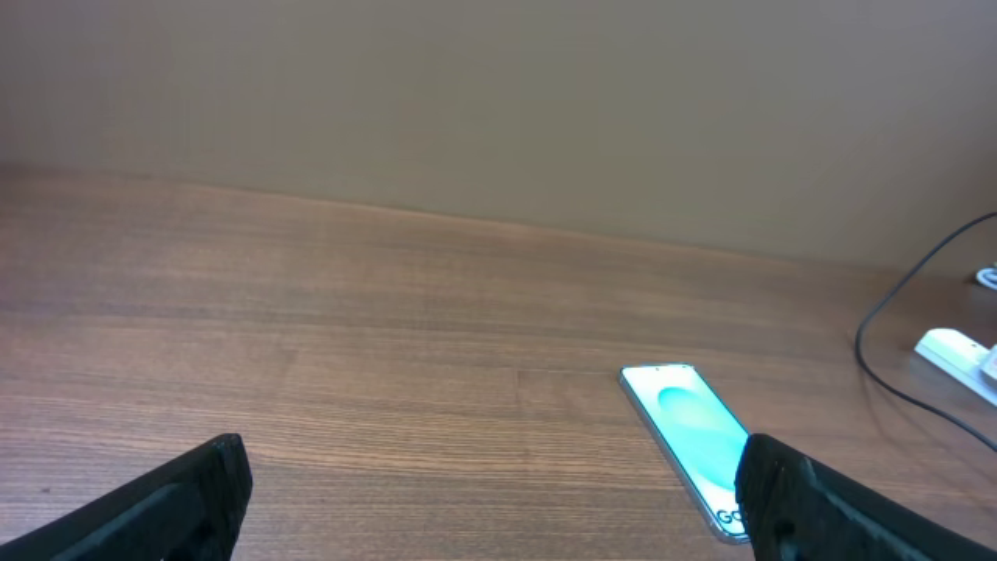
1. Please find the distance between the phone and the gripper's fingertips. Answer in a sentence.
The Euclidean distance from the gripper fingertips to the phone is 301mm.
